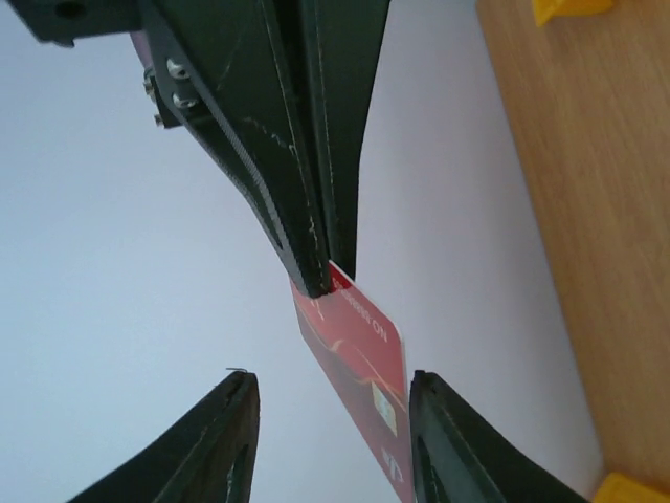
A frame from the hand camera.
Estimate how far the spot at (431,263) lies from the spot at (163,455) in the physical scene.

about 598 mm

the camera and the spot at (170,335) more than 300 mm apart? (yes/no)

yes

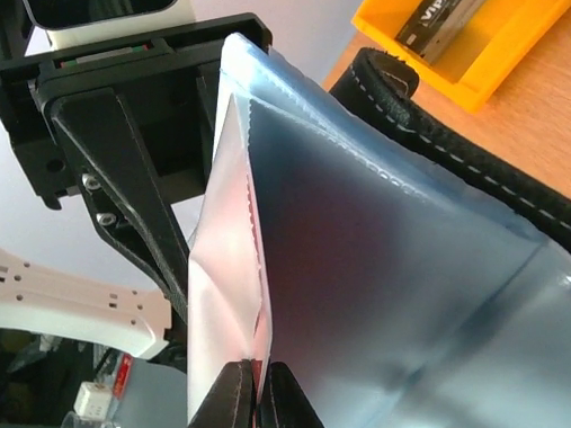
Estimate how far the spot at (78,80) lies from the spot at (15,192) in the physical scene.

about 600 mm

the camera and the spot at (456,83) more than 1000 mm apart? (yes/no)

no

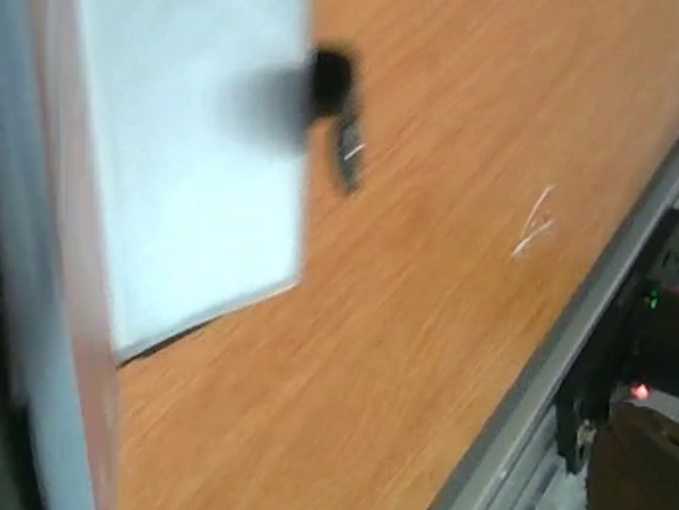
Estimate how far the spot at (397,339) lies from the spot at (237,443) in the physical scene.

about 84 mm

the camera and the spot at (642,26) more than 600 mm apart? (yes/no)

no

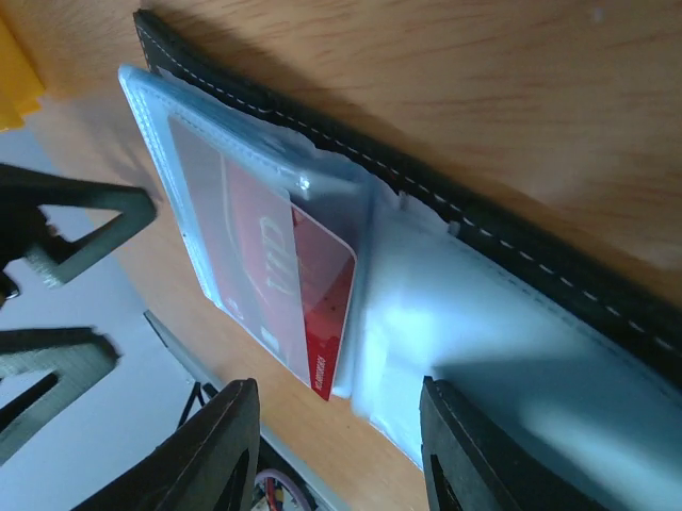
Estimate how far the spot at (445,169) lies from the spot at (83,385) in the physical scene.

about 128 mm

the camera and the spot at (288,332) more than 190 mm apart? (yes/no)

no

